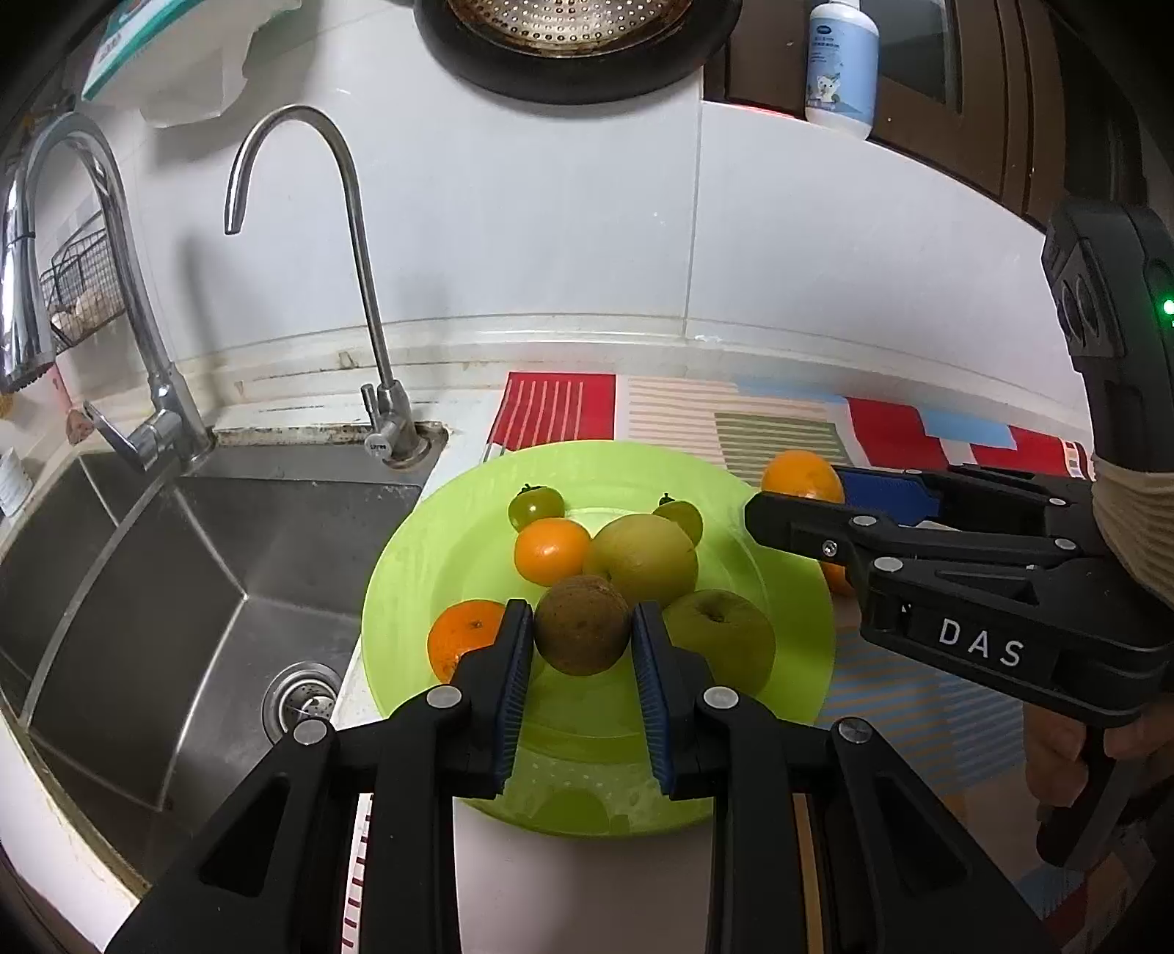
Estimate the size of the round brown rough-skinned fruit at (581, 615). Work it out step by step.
Real size: about 2.7 cm
Edges: (581, 575), (581, 675)
Size in pixels = 675 - 575 = 100 px
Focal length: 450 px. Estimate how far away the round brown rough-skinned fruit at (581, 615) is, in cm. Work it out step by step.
Distance = focal length * real size / size in pixels = 450 * 2.7 / 100 = 12.2 cm
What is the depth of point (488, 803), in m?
0.128
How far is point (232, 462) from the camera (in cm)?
33.8
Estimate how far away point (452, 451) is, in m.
0.313
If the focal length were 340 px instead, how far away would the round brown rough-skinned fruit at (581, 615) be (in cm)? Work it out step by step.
Distance = focal length * real size / size in pixels = 340 * 2.7 / 100 = 9.2 cm
